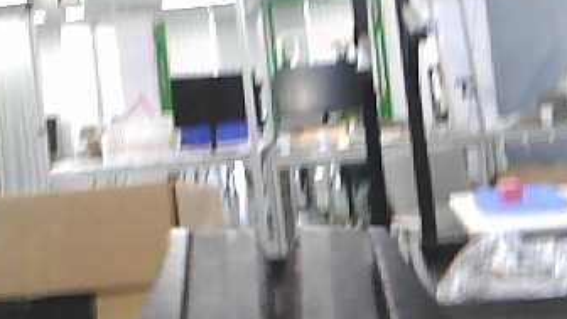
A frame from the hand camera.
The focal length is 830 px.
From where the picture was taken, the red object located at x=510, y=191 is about 216 cm away.
